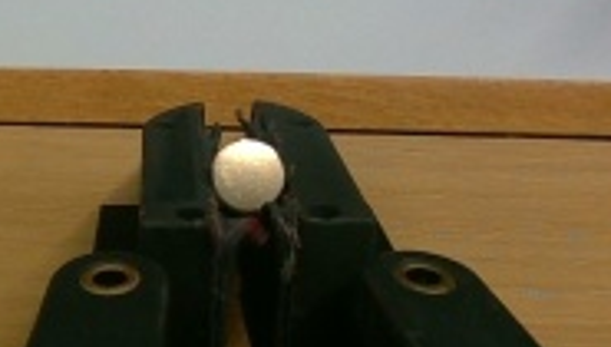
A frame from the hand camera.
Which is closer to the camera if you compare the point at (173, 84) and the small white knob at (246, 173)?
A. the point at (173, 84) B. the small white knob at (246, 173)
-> B
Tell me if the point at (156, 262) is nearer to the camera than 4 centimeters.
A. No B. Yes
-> A
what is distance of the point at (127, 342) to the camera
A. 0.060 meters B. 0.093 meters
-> A
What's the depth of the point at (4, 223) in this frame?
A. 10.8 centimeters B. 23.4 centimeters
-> A
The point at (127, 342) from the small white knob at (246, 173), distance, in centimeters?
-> 2.7 centimeters.
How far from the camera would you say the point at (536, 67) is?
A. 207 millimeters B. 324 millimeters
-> B
